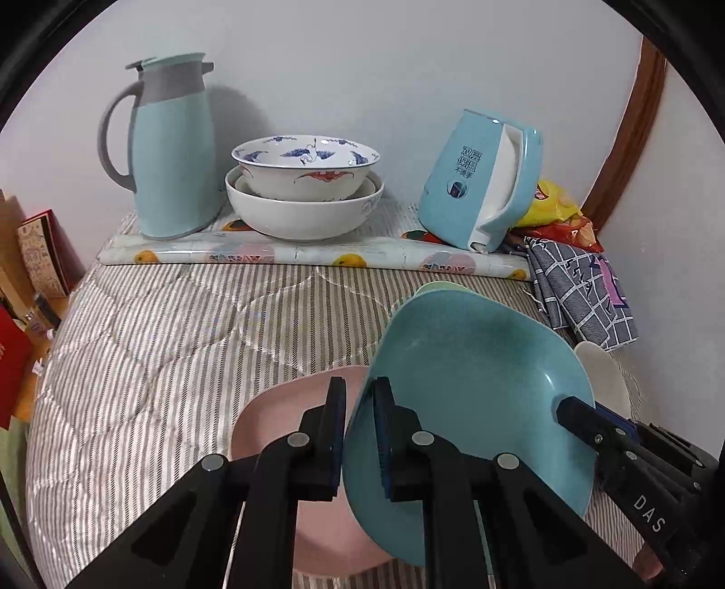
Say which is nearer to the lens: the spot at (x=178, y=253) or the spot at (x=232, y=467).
The spot at (x=232, y=467).
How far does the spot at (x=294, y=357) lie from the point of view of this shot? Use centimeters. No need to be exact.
~24 cm.
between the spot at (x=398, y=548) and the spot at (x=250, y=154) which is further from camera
The spot at (x=250, y=154).
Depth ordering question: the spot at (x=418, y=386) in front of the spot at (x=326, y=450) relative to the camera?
No.
